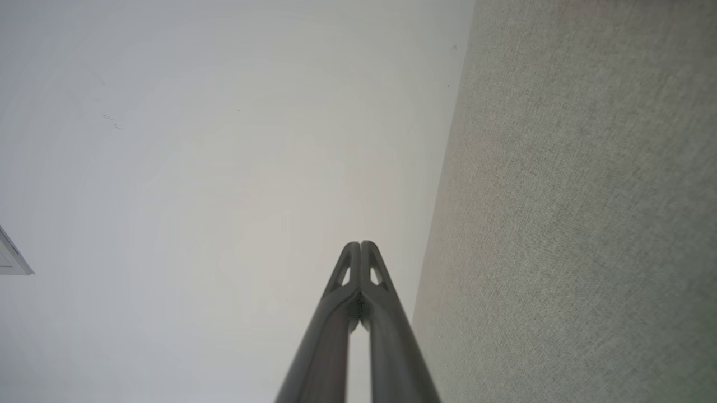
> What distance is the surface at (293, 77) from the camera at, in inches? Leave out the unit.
21.1
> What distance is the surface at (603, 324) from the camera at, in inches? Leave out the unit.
5.3
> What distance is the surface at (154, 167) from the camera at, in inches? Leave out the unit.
22.6
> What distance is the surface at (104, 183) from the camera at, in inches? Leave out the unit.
22.1
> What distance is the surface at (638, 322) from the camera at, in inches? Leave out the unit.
4.6
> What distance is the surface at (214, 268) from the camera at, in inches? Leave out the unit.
25.4
